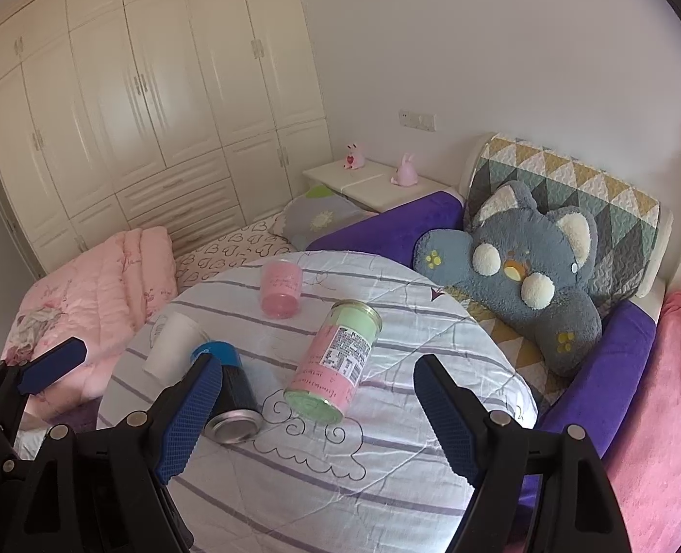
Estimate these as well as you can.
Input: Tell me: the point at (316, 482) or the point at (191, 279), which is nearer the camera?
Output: point at (316, 482)
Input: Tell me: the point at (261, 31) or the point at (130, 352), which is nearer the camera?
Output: point at (130, 352)
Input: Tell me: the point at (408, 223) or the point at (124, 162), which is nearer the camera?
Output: point at (408, 223)
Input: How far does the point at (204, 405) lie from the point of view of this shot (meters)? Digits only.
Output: 0.094
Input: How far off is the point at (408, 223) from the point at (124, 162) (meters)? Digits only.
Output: 1.780
